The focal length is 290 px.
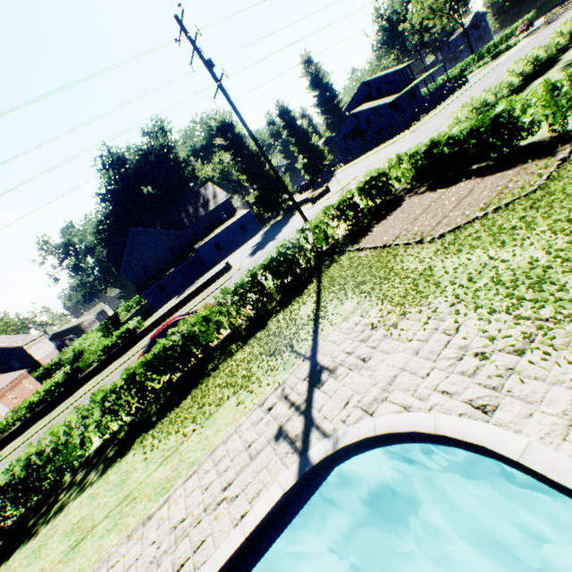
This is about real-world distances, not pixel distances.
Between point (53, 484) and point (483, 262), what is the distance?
14.6 m

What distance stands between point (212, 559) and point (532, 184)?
11.5 meters

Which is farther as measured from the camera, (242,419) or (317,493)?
(242,419)

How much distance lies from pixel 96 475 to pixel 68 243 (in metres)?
82.9

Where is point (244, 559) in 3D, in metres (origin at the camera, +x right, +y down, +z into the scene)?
(-0.66, 4.30, 4.51)

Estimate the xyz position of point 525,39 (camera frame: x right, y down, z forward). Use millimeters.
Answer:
(37732, -38715, 44969)

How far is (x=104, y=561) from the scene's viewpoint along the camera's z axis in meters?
5.87

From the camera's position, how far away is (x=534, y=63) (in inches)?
765

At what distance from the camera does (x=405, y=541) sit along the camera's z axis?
5.71m

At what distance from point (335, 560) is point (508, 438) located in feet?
13.4

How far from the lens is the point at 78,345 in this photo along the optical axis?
83.5 feet

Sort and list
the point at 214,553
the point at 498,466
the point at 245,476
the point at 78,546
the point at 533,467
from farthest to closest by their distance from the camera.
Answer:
the point at 78,546, the point at 245,476, the point at 214,553, the point at 498,466, the point at 533,467

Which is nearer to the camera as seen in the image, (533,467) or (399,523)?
(533,467)

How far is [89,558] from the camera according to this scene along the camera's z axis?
622cm

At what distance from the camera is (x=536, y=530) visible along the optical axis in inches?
166

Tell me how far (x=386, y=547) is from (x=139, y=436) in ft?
26.1

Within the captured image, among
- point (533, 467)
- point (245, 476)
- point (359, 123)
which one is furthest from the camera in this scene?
point (359, 123)

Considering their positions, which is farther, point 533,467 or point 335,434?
point 335,434

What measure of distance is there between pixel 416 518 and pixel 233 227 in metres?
41.7

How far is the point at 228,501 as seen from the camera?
5262mm

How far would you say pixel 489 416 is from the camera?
387 centimetres

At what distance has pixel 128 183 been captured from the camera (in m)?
55.6

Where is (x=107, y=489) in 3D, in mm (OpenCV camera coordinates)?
(-5070, 5782, 8133)
